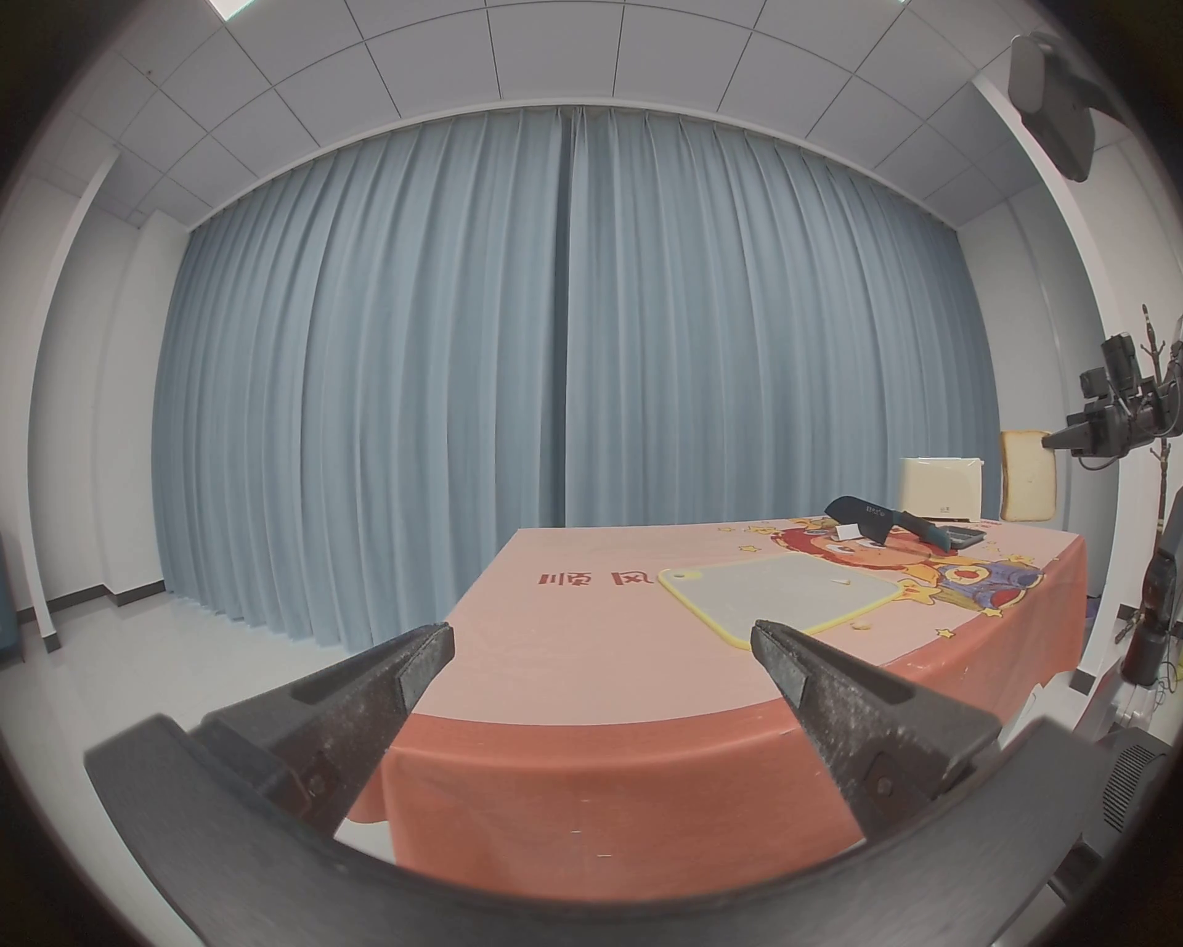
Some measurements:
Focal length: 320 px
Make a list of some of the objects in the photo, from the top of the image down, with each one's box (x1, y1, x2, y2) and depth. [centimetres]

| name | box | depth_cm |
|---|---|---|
| blue curtain | [566, 109, 1000, 525] | 122.6 |
| white cutting board | [659, 552, 900, 650] | 30.4 |

